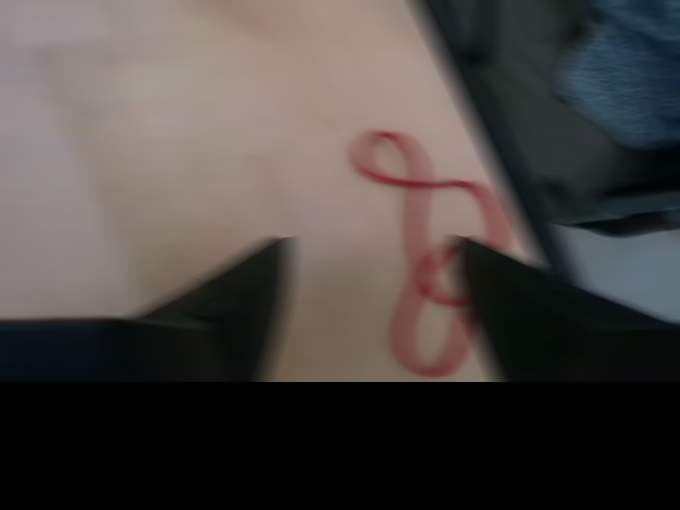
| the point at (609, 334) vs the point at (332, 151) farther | The point at (332, 151) |
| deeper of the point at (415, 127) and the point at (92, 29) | The point at (415, 127) |
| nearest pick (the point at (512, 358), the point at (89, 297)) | The point at (512, 358) |
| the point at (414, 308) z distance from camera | 13.3 cm |
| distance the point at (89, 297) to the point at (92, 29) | 8.6 cm |
